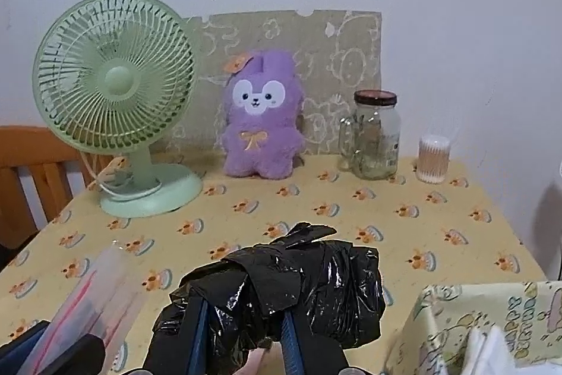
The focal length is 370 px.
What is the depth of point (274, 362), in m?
0.291
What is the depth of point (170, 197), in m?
0.558
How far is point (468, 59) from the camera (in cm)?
55.7
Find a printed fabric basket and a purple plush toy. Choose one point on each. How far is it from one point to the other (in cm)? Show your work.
Printed fabric basket: at (542, 322), depth ≈ 19.8 cm
Purple plush toy: at (261, 140), depth ≈ 58.7 cm
Difference in the image plane ≈ 28.1 cm
Depth difference = 58.7 − 19.8 = 38.9 cm
Total distance = √(difference in the image plane² + depth difference²) = √(28.1² + 38.9²) = 48.0 cm
